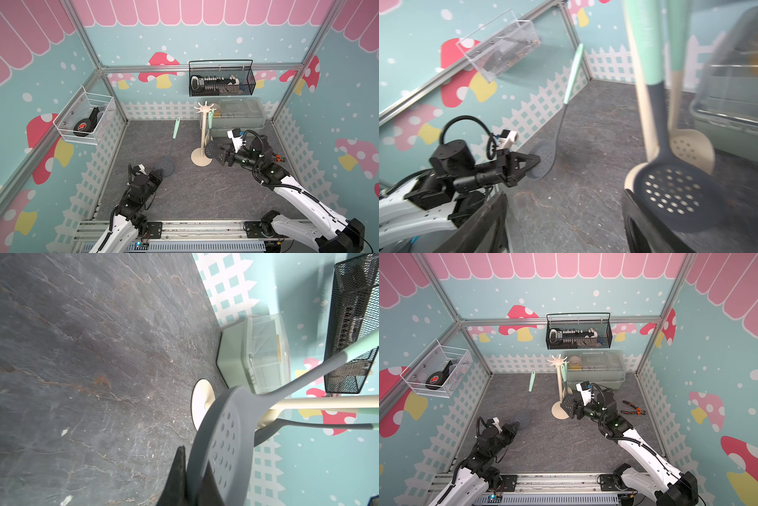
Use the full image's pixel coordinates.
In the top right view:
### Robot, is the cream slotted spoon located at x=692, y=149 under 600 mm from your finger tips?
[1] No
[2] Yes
2

